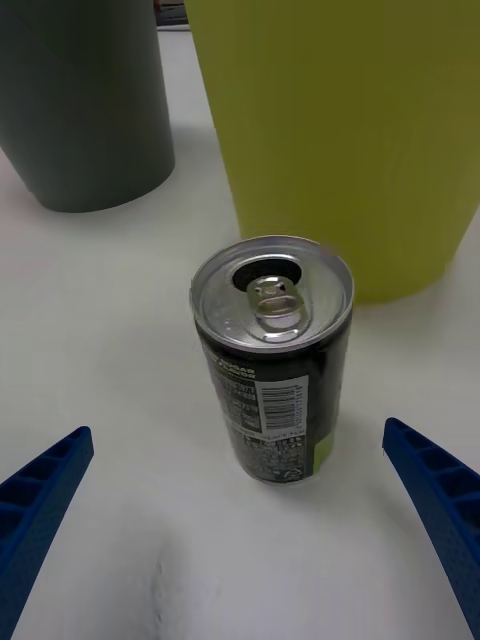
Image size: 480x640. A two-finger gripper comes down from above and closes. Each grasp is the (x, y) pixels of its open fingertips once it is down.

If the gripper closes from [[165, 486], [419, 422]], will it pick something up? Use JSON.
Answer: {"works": false, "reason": "slips"}

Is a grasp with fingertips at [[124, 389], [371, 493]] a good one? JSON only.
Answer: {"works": false, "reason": "slips"}

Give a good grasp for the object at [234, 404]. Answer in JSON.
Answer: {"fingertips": [[175, 349], [376, 340]]}

